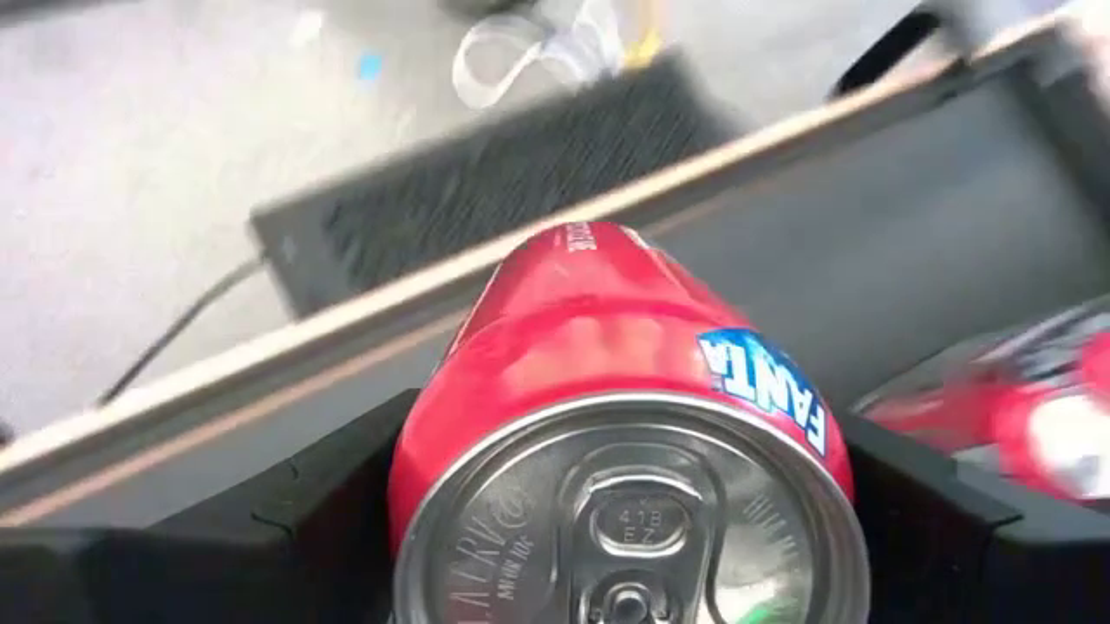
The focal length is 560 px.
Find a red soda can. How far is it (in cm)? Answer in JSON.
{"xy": [621, 474], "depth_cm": 6.1}
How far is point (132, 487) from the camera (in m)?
0.30
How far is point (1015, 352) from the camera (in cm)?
31.0
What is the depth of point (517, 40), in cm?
140.1
